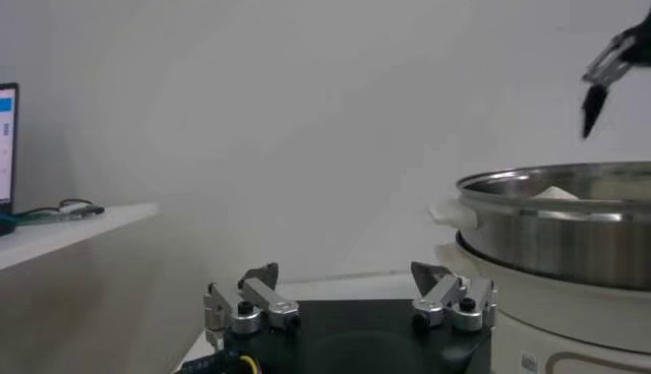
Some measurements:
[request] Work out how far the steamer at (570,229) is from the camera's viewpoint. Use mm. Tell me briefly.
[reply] The steamer at (570,229) appears at a camera distance of 273 mm.
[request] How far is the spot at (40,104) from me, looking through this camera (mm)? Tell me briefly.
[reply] The spot at (40,104) lies at roughly 684 mm from the camera.
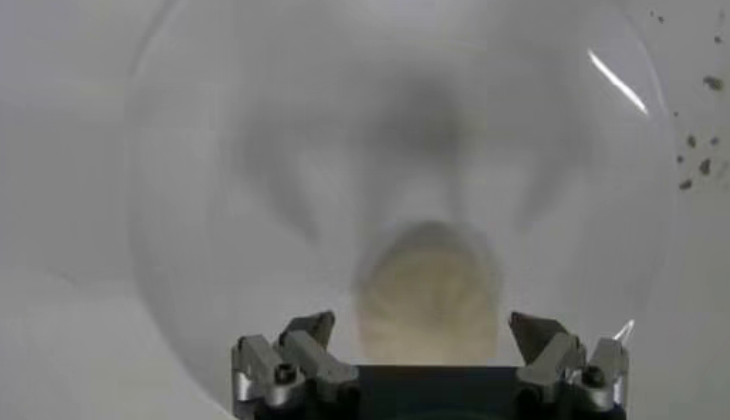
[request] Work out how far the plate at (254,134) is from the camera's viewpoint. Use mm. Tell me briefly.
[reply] The plate at (254,134) appears at a camera distance of 273 mm.
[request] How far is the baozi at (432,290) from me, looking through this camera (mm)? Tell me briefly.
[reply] The baozi at (432,290) lies at roughly 283 mm from the camera.
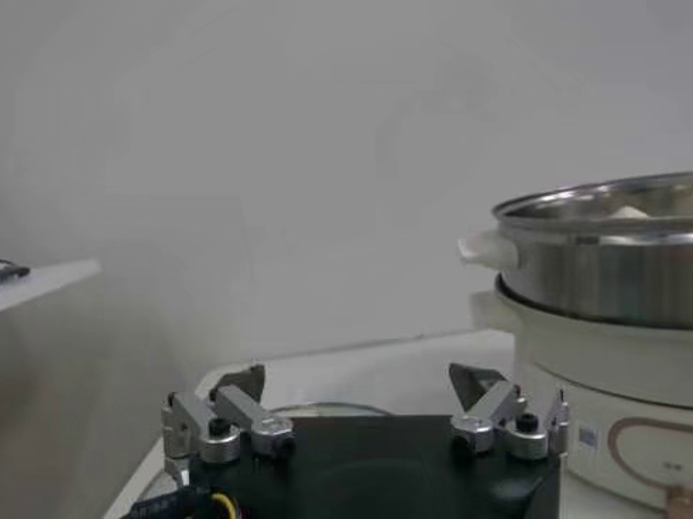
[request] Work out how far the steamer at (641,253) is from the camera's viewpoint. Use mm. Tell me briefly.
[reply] The steamer at (641,253) appears at a camera distance of 289 mm.
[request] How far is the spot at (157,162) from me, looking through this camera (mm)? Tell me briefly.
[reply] The spot at (157,162) lies at roughly 691 mm from the camera.
